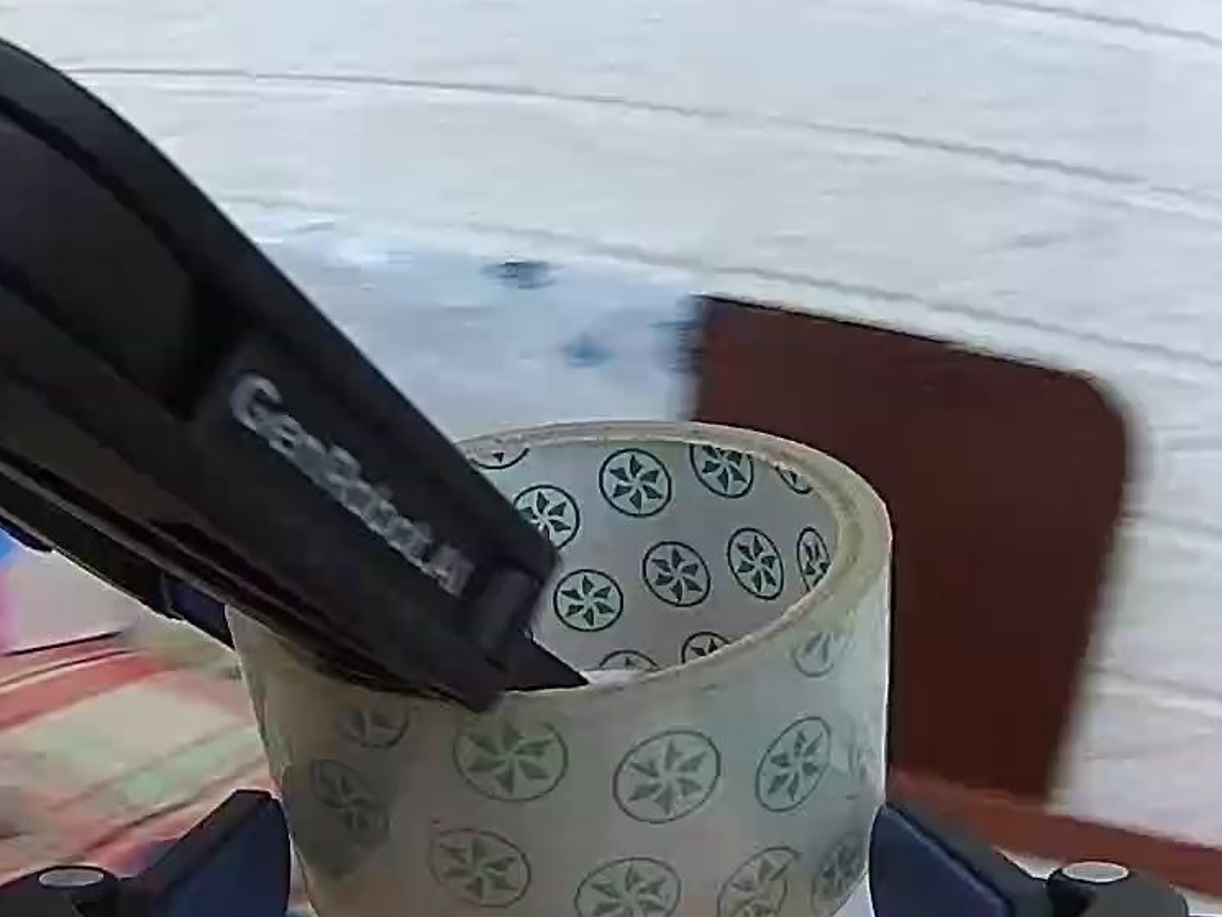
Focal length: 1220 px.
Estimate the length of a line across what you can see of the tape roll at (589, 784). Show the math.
True size ≈ 6.6 cm
Opposite edges: (256, 717), (888, 717)
Size in pixels = 888 - 256 = 632 px
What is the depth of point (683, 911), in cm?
11.5
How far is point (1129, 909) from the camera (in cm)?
8.6
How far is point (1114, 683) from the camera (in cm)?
54.0
